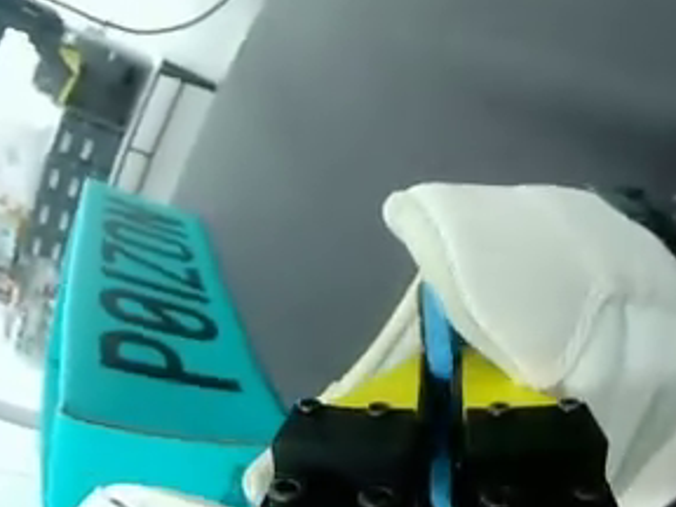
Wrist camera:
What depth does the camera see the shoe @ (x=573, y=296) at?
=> That's 10.3 cm.
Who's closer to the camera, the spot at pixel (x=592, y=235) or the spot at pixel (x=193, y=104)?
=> I'd say the spot at pixel (x=592, y=235).
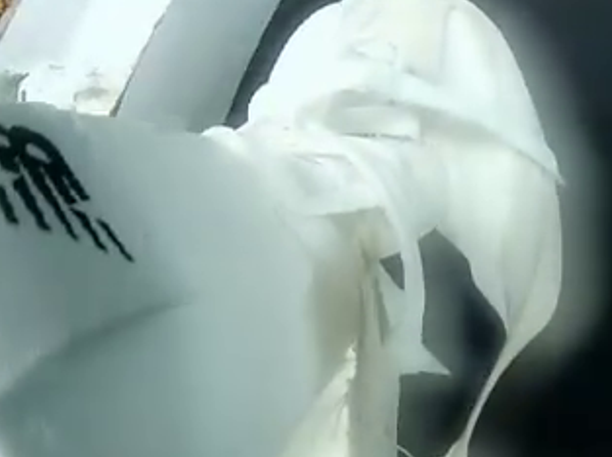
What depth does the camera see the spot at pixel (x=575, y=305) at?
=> That's 18.6 cm.
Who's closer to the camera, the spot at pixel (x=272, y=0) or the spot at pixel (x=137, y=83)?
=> I'd say the spot at pixel (x=137, y=83).
